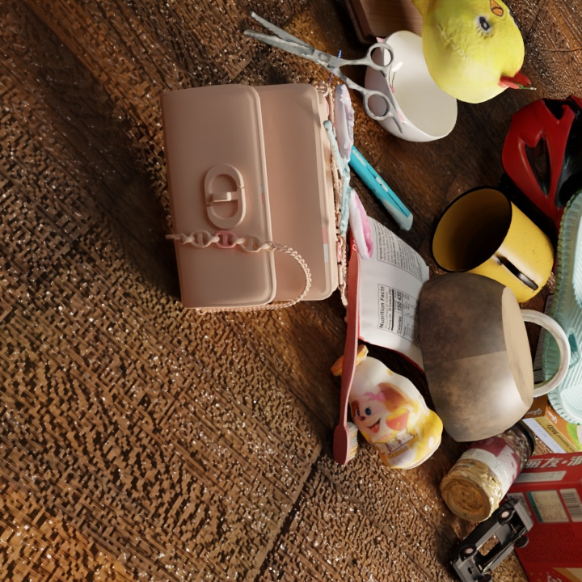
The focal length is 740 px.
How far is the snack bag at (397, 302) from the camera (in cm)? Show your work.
Edge pixels: (371, 218), (420, 368)
Actual size parallel to the image plane ≈ 14.6 cm
Size in the image = sqrt((420 - 371)^2 + (368 - 218)^2) = 158 px
Depth = focal length * actual size / size in the image = 740 * 14.6 / 158 = 68.4 cm
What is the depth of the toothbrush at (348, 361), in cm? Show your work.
Edge pixels: (350, 248), (345, 464)
Actual size parallel to the image plane ≈ 17.2 cm
Size in the image = sqrt((350 - 345)^2 + (464 - 248)^2) = 216 px
Depth = focal length * actual size / size in the image = 740 * 17.2 / 216 = 58.9 cm
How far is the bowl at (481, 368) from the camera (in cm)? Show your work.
Edge pixels: (459, 273), (493, 435)
Actual size parallel to the image plane ≈ 15.8 cm
Size in the image = sqrt((493 - 459)^2 + (435 - 273)^2) = 166 px
Depth = focal length * actual size / size in the image = 740 * 15.8 / 166 = 70.4 cm
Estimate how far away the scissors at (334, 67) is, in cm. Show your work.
Edge pixels: (250, 16), (406, 120)
Actual size parallel to the image plane ≈ 17.1 cm
Size in the image = sqrt((406 - 250)^2 + (120 - 16)^2) = 187 px
Depth = focal length * actual size / size in the image = 740 * 17.1 / 187 = 67.7 cm
